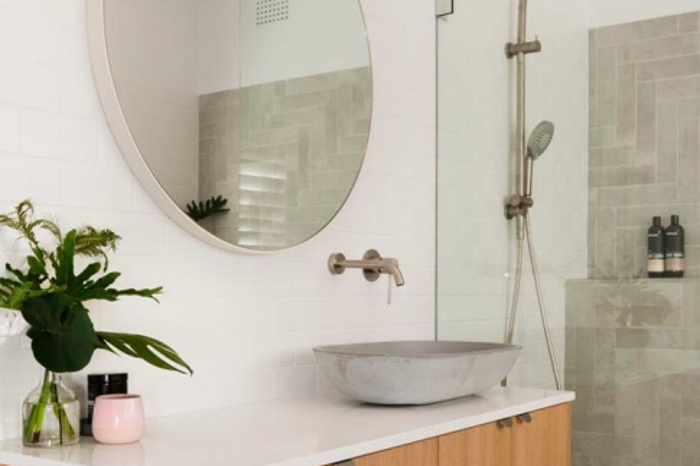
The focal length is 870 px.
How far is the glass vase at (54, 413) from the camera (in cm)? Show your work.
Edges: (49, 371), (49, 447)
Actual span ≈ 12.4 cm
Apparent span = 447 - 371 = 76 px
Depth = focal length · actual span / apparent span = 870 · 12.4 / 76 = 141.9 cm
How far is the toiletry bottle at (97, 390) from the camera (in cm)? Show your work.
Edges: (97, 373), (89, 435)
Actual span ≈ 11.0 cm
Apparent span = √((97 - 89)² + (435 - 373)²) = 63 px
Depth = focal length · actual span / apparent span = 870 · 11.0 / 63 = 151.9 cm
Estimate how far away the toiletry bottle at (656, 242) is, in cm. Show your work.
Edges: (655, 215), (655, 277)
Actual span ≈ 15.2 cm
Apparent span = 277 - 215 = 62 px
Depth = focal length · actual span / apparent span = 870 · 15.2 / 62 = 213.3 cm
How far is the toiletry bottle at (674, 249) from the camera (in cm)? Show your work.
Edges: (674, 214), (674, 277)
Actual span ≈ 15.4 cm
Apparent span = 277 - 214 = 63 px
Depth = focal length · actual span / apparent span = 870 · 15.4 / 63 = 212.7 cm
